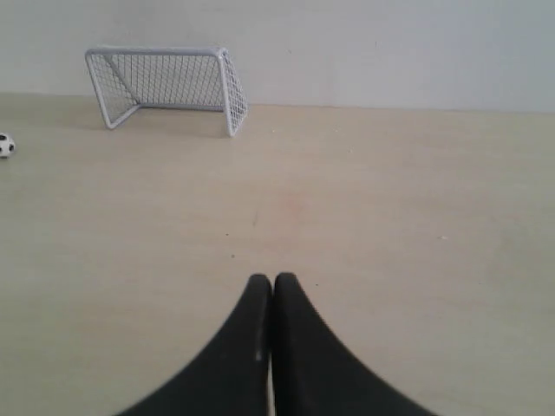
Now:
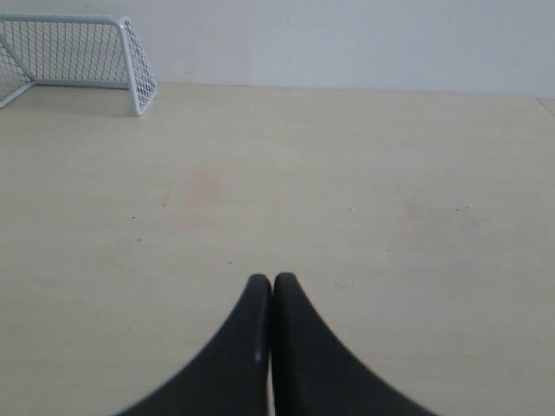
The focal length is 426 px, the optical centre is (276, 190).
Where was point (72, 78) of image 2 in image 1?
[172, 101]
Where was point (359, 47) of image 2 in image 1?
[450, 67]
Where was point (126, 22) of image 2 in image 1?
[223, 53]
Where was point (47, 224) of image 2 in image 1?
[152, 238]
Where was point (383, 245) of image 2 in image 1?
[474, 277]
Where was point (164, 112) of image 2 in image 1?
[253, 133]
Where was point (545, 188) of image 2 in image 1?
out of view
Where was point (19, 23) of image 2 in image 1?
[131, 56]
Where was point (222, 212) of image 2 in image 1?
[307, 234]
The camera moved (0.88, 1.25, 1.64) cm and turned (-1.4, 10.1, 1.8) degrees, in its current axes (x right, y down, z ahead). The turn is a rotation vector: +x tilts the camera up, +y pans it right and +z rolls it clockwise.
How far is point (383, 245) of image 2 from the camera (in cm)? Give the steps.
In image 1: (474, 277)
Lens distortion: small
Corrected for the turn = (474, 277) rotated by (1.4, -10.1, -1.8) degrees = (390, 256)
Disparity in y = 256 − 245 = 11 px
Pixels from centre = 256 − 190 = 66 px
Depth = (focal length × move down − pixels from centre × move ahead) ÷ disparity = (426 × 1.25 − 66 × 1.64) ÷ 11 = (532.5 − 108.24) ÷ 11 = 424.26 ÷ 11 = 38.6 cm
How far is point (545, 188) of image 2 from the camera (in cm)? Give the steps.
In image 1: out of view, so can't triangulate
Depth by eye ≈ 46.3 cm
